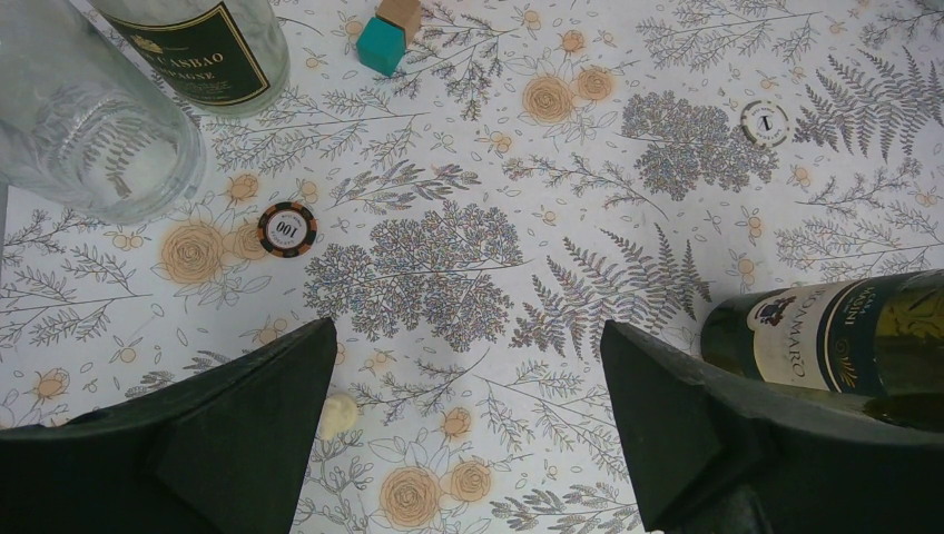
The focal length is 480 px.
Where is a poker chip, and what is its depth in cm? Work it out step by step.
Position in the image: (286, 230)
Endpoints: (257, 229), (316, 229)
Span in pixels = 316 - 257 = 59 px
Real span: about 4.0 cm
Distance from the camera = focal length * real span / span in pixels = 480 * 4.0 / 59 = 32.5 cm
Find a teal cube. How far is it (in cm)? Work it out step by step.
Position in the image: (382, 43)
Endpoints: (360, 35), (402, 56)
Span in pixels = sqrt((402 - 360)^2 + (56 - 35)^2) = 47 px
Real span: about 3.1 cm
Distance from the camera = focal length * real span / span in pixels = 480 * 3.1 / 47 = 31.7 cm
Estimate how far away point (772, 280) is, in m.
0.36
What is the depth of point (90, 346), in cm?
30.8
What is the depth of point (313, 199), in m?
0.34
